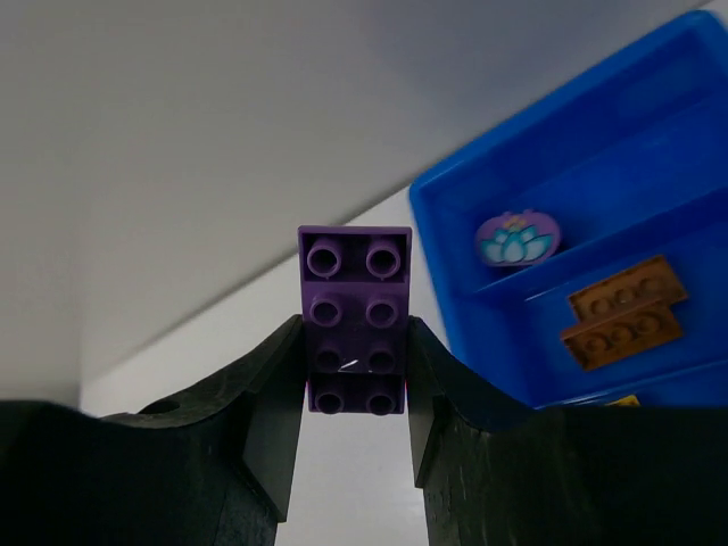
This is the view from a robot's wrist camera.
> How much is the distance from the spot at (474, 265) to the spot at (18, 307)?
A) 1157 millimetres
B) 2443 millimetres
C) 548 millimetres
C
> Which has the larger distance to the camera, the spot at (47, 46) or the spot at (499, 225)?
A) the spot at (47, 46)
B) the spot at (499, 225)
B
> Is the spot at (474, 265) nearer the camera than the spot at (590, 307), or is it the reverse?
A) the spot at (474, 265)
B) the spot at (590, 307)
B
